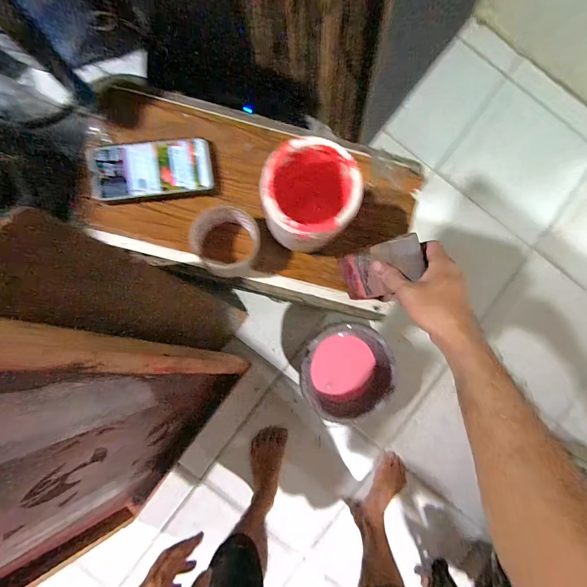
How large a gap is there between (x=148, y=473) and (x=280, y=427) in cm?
38.5

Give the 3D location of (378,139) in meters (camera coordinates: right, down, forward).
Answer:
(0.268, -0.485, 1.055)

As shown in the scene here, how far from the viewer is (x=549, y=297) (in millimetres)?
1091

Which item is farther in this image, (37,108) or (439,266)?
(37,108)

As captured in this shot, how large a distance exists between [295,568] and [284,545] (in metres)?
0.127

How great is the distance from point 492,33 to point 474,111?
24.2 centimetres

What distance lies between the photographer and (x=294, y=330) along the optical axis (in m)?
1.034

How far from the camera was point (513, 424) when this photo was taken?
0.279m

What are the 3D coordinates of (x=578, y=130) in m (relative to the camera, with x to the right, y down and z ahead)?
(0.918, -0.526, 1.078)

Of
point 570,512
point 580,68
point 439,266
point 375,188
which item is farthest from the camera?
point 580,68

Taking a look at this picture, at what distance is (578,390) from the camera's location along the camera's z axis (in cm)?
112.4

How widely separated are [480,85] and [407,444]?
119.9cm

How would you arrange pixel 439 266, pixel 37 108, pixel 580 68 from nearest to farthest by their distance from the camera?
pixel 439 266 → pixel 37 108 → pixel 580 68

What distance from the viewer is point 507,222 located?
1091 millimetres

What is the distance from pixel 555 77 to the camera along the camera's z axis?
107.8cm

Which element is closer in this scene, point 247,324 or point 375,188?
point 375,188

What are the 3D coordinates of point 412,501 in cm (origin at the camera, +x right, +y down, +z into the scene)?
(37.9, 66.4, 106.5)

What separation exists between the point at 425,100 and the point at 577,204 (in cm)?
62.7

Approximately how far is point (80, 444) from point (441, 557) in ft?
3.493

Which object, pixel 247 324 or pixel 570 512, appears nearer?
pixel 570 512

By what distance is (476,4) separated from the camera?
1040mm

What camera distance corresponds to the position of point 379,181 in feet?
1.575

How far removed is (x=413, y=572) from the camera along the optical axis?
1.036m
